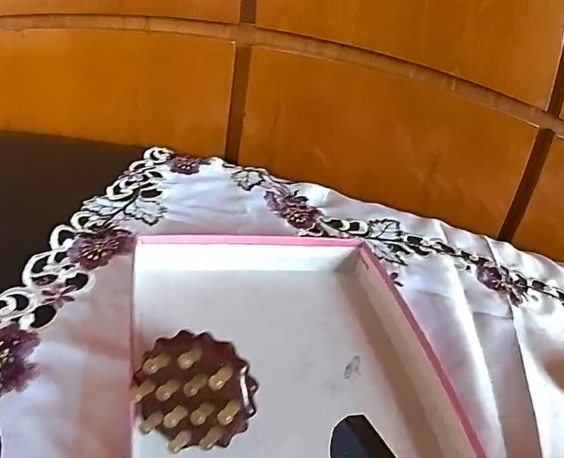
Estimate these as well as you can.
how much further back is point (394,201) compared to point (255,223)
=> about 15.3 cm
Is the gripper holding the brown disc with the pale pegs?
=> No, the disc is lying in the box with nothing gripping it.
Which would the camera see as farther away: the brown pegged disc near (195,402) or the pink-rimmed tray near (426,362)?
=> the pink-rimmed tray
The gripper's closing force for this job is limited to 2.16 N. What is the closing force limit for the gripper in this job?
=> The closing force limit is 2.16 N.
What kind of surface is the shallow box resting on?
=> It rests on a white cloth with purple flower embroidery and cutout edging.
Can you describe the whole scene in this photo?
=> A shallow white box with a pink rim sits on a white cloth decorated with purple flowers and cutout edging. Inside the box is a dark brown, scalloped disc with pale pegs standing up from it, and a dark object shows at the bottom edge of the photo. Orange-brown wooden panels rise behind the cloth.
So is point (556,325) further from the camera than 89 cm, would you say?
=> no
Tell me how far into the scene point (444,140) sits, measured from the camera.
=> about 54.0 cm
